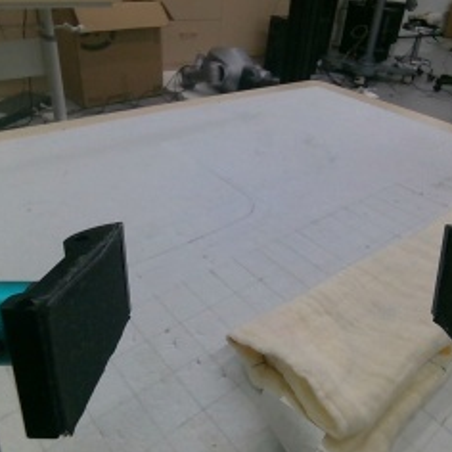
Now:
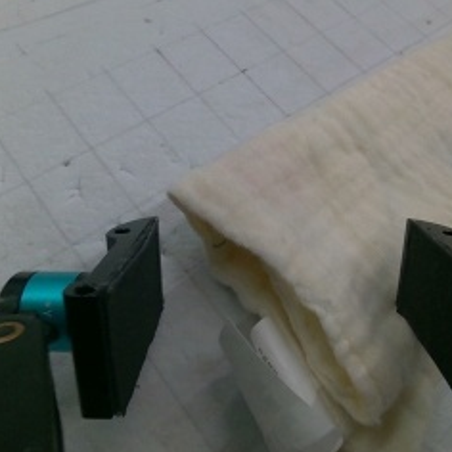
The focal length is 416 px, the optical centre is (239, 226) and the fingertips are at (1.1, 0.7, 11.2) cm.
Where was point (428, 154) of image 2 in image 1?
[367, 313]
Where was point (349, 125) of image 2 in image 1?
[321, 302]
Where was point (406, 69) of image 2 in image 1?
[350, 272]
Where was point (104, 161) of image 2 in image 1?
[187, 329]
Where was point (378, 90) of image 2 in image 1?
[335, 284]
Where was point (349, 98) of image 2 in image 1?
[319, 289]
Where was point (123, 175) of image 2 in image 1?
[198, 335]
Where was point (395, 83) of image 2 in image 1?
[344, 279]
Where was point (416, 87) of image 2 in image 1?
[356, 280]
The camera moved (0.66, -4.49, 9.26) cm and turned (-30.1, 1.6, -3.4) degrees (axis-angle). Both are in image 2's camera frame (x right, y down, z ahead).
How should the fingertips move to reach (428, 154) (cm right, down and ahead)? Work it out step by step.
Same point in image 1: (367, 313)
Lens distortion: small
Without the rotation = (367, 313) rotated by (30.1, -1.6, 3.4) degrees = (359, 96)
Parallax in x = 359 − 428 = -69 px
Pixels from centre = 359 − 239 = 120 px
Depth = (focal length × move right − pixels from centre × move ahead) / parallax = (416 × 0.66 − 120 × 9.26) / (-69) = (274.56 − 1111.2) / (-69) = -836.64 / (-69) = 12.1 cm
Right of the camera = (x − centre x) × depth / focal length = (428 − 239) × 12.1 / 416 = 5.5 cm
Down from the camera = (y − centre y) × depth / focal length = (154 − 226) × 12.1 / 416 = -2.1 cm
From the fingertips = (right, down, depth) − fingertips = (5.5, -2.1, 12.1) − (1.1, 0.7, 11.2) = (4.4, -2.8, 0.9) cm
Between the fingers? no
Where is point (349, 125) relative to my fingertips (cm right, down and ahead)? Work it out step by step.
Same point in image 1: (321, 302)
Lens distortion: small
Without the rotation = (321, 302) rotated by (30.1, -1.6, 3.4) degrees = (314, 82)
Parallax in y = 82 − 125 = -43 px
Pixels from centre = 82 − 226 = -144 px
Depth = (focal length × move down − pixels from centre × move ahead) / parallax = (416 × (-4.49) − (-144) × 9.26) / (-43) = (-1867.84 − (-1333.44)) / (-43) = -534.4 / (-43) = 12.4 cm
Right of the camera = (x − centre x) × depth / focal length = (349 − 239) × 12.4 / 416 = 3.3 cm
Down from the camera = (y − centre y) × depth / focal length = (125 − 226) × 12.4 / 416 = -3.0 cm
From the fingertips = (right, down, depth) − fingertips = (3.3, -3.0, 12.4) − (1.1, 0.7, 11.2) = (2.2, -3.7, 1.2) cm
Between the fingers? no
